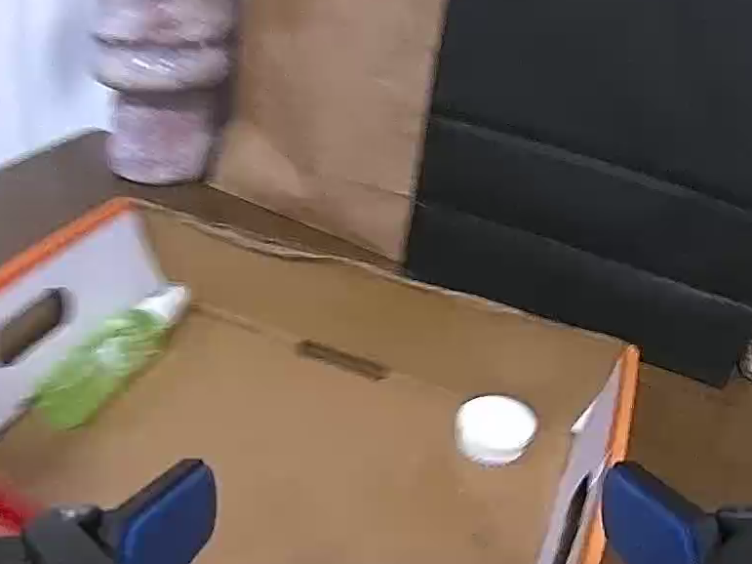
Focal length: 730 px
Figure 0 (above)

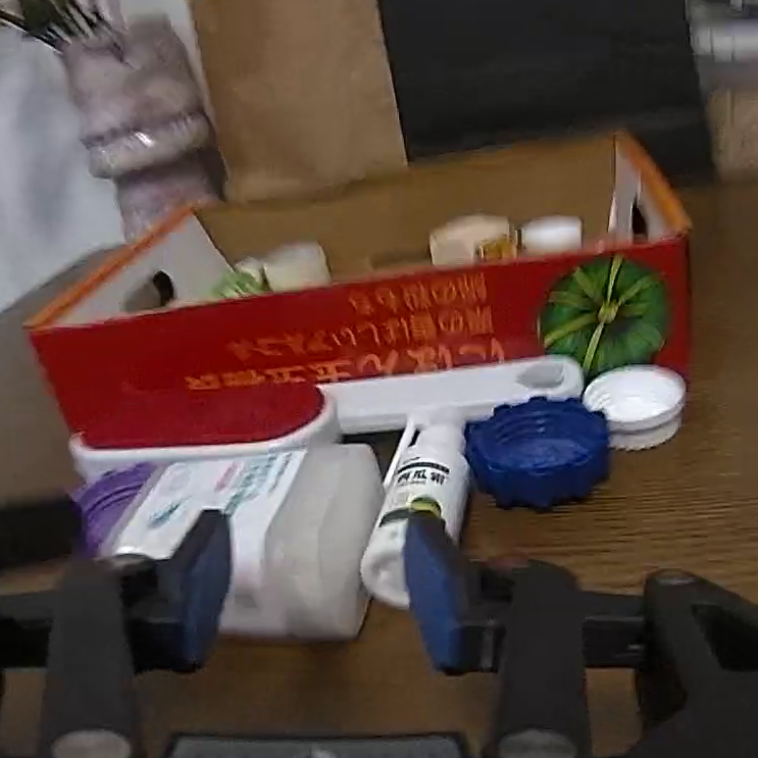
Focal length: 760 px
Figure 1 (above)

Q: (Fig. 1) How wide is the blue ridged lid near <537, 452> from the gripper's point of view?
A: 53 mm.
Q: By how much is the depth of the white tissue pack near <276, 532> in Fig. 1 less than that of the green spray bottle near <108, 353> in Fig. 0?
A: 157 mm.
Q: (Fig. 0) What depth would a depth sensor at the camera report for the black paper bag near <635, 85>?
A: 420 mm.
